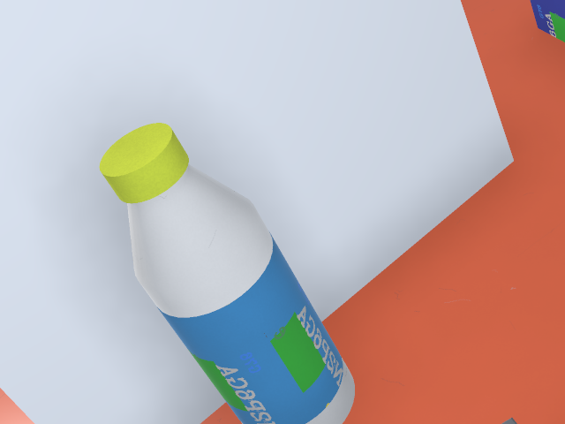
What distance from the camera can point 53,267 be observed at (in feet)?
1.137

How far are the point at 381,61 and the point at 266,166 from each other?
7.3 centimetres

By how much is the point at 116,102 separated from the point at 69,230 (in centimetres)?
5.5

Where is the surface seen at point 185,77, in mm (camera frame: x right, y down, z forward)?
(-39, -54, 348)

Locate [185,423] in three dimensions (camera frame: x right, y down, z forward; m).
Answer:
(-0.046, 0.101, 0.410)

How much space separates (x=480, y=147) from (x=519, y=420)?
15.6 centimetres

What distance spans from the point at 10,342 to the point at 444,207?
22.6cm

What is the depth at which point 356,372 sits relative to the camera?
0.398m

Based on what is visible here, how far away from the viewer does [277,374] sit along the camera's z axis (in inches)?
13.73

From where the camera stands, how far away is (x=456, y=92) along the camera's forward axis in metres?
0.426

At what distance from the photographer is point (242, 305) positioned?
32.7cm

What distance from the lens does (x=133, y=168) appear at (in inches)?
11.86

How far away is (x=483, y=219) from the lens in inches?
17.28

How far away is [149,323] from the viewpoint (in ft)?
1.245

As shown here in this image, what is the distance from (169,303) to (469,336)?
141 millimetres

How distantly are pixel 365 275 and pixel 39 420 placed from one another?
0.562ft

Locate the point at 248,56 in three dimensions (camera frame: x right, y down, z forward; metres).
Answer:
(-0.014, -0.065, 0.359)

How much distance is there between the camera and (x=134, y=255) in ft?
1.080
